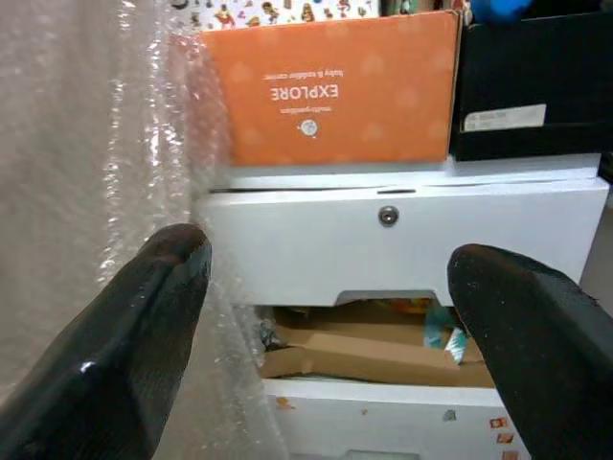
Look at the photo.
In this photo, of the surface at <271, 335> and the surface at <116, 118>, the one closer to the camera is the surface at <116, 118>.
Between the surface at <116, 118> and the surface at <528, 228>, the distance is 14.4 inches.
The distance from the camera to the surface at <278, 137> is 14.8 inches.
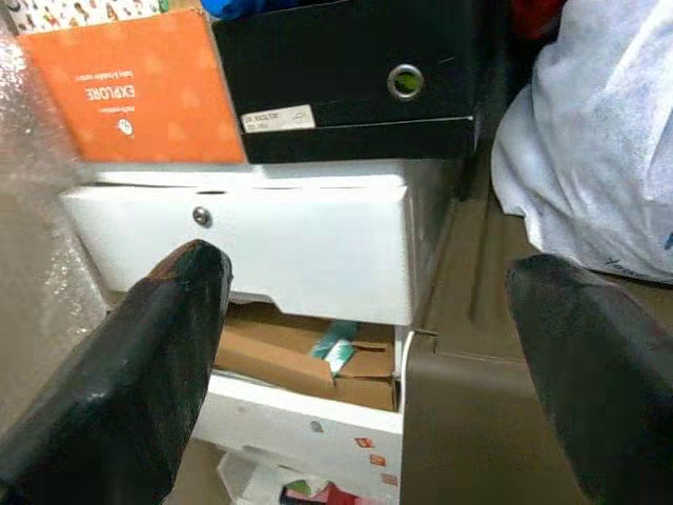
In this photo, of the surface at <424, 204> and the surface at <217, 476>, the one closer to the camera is the surface at <424, 204>.
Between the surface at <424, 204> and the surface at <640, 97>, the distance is 6.8 inches.
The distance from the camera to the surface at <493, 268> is 11.2 inches.
